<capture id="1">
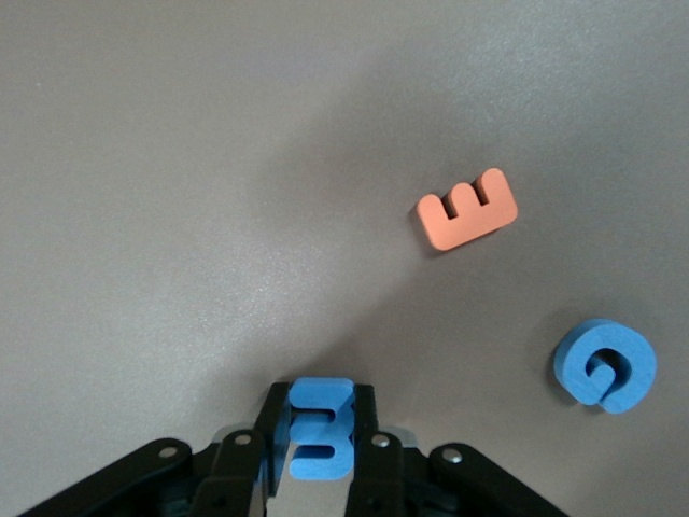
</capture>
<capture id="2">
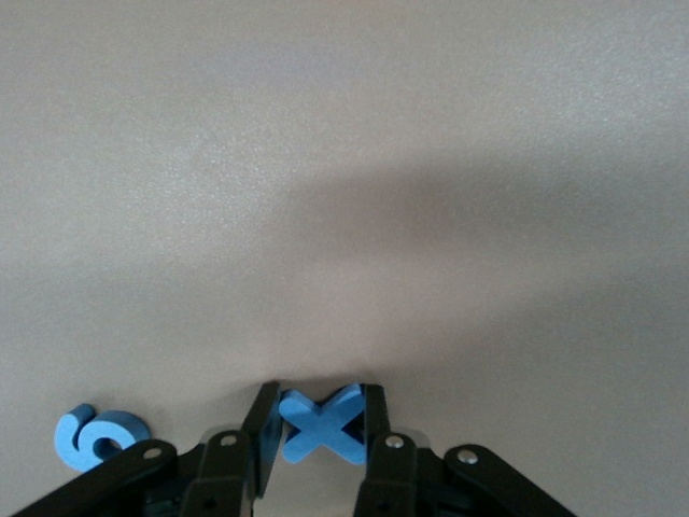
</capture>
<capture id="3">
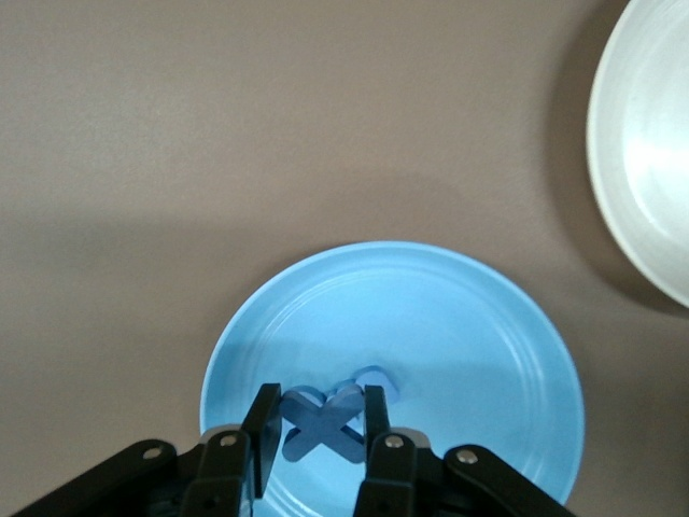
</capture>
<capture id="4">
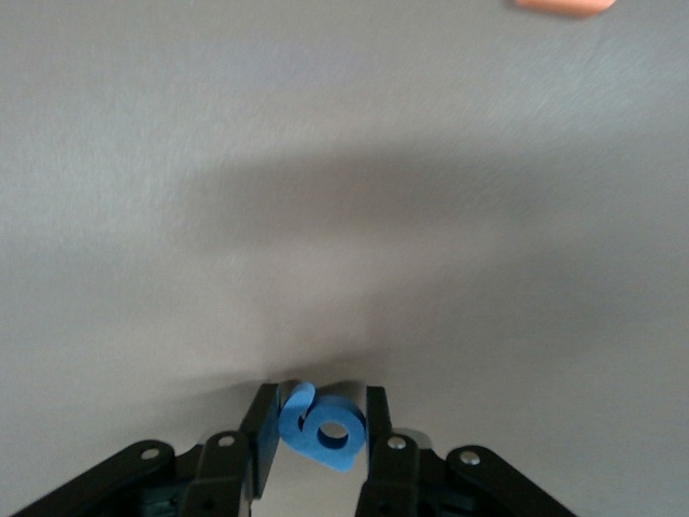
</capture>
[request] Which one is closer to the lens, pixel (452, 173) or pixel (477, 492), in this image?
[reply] pixel (477, 492)
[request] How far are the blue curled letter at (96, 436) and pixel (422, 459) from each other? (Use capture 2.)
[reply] 0.124 m
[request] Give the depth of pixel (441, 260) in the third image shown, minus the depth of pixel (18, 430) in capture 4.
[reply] 0.049 m
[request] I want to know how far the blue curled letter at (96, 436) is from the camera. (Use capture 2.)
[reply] 0.157 m
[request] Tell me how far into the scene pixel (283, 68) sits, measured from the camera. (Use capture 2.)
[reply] 0.139 m
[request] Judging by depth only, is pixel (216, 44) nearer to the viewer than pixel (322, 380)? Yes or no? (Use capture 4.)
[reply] yes
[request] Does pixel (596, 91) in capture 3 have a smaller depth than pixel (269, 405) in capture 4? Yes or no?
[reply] no
